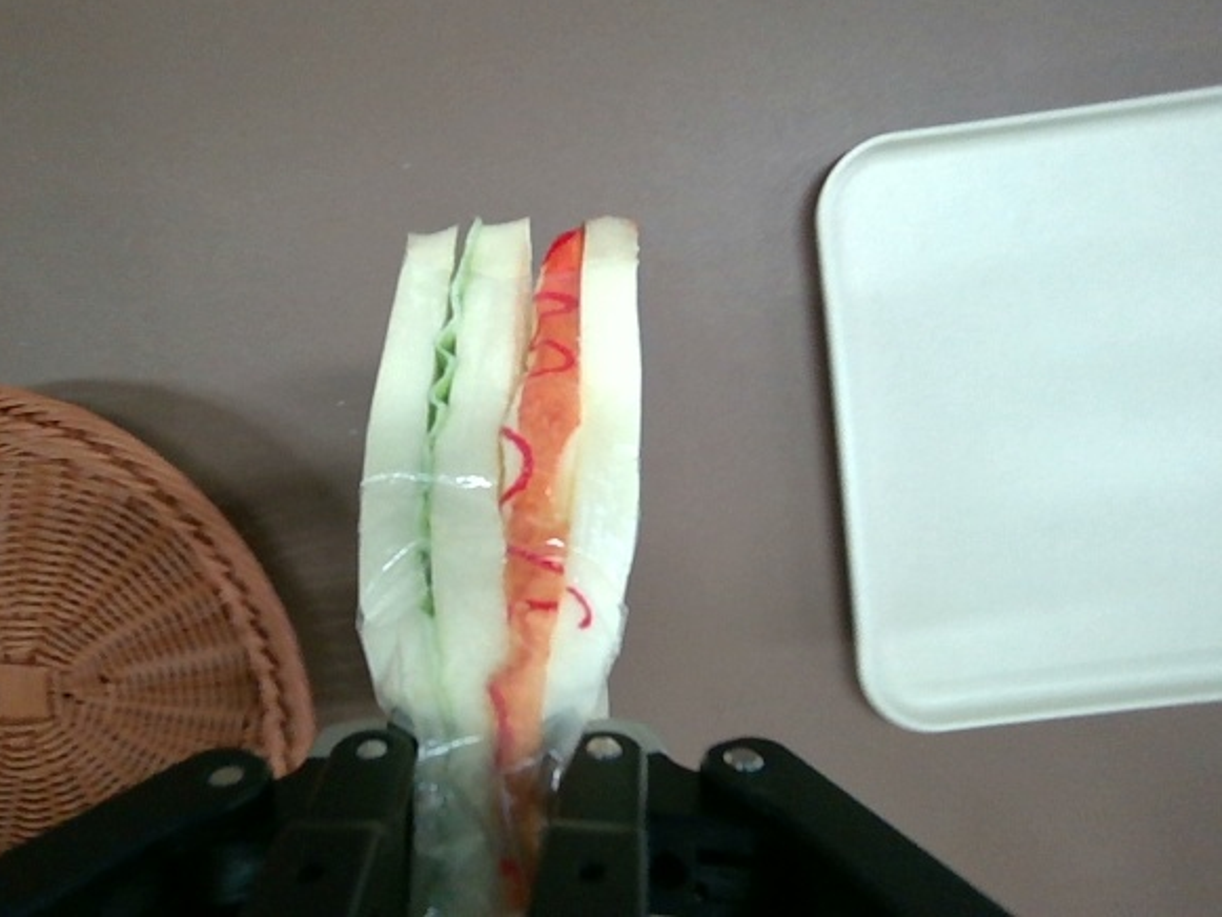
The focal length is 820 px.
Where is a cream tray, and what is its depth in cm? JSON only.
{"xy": [1042, 413], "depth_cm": 36.0}
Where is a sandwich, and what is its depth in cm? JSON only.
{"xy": [499, 518], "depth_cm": 13.3}
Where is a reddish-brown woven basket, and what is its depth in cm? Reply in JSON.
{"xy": [55, 634], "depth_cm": 36.9}
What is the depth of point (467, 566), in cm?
12.9
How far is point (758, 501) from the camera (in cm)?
37.1
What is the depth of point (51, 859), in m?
0.094
